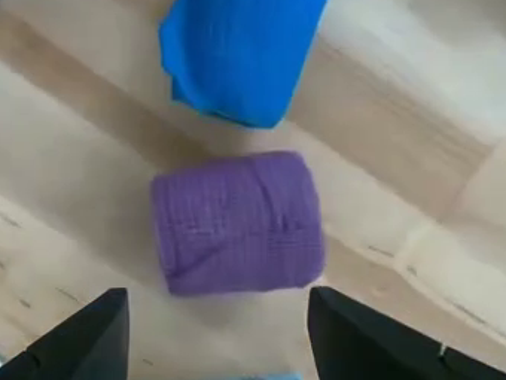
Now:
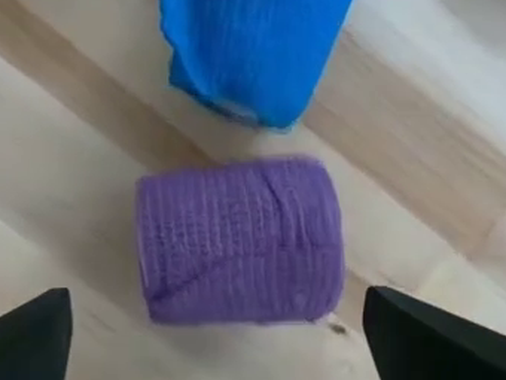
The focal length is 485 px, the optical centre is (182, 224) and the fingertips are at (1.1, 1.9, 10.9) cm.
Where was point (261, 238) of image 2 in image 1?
[254, 225]
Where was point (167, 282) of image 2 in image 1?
[181, 263]
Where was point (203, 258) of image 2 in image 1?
[208, 242]
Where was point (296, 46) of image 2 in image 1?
[273, 64]
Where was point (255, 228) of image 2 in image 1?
[249, 216]
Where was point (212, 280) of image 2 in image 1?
[217, 260]
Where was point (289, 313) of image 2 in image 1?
[281, 283]
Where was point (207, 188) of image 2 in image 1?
[209, 184]
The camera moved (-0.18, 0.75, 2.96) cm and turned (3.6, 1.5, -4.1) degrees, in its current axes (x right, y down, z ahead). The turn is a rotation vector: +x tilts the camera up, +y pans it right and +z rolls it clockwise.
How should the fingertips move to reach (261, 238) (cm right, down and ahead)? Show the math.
Same point in image 1: (254, 225)
Lens distortion: small
Without the rotation = (254, 225) rotated by (-3.6, -1.5, 4.1) degrees = (240, 260)
Disparity in y = 260 - 238 = 22 px
Pixels from centre = 260 - 224 = 36 px
Depth = (focal length · move down - pixels from centre · move ahead) / disparity = (485 · 0.75 - 36 · 2.96) / 22 = (363.75 - 106.56) / 22 = 257.19 / 22 = 11.7 cm
Right of the camera = (x - centre x) · depth / focal length = (261 - 182) · 11.7 / 485 = 1.9 cm
Down from the camera = (y - centre y) · depth / focal length = (238 - 224) · 11.7 / 485 = 0.3 cm
Offset = (right, down, depth) - fingertips = (1.9, 0.3, 11.7) - (1.1, 1.9, 10.9) = (0.8, -1.6, 0.8) cm
Would the fingertips close on that exact spot? maybe
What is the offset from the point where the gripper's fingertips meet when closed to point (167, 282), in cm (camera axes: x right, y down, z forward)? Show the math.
Same point in image 1: (181, 263)
Lens distortion: small, but the parallax is too slight for a reliable depth
Depth ≈ 12.1 cm
Right of the camera = (x - centre x) · depth / focal length = (167 - 182) · 12.1 / 485 = -0.4 cm
Down from the camera = (y - centre y) · depth / focal length = (282 - 224) · 12.1 / 485 = 1.4 cm
Offset = (right, down, depth) - fingertips = (-0.4, 1.4, 12.1) - (1.1, 1.9, 10.9) = (-1.5, -0.5, 1.2) cm
Would the fingertips close on that exact spot? maybe
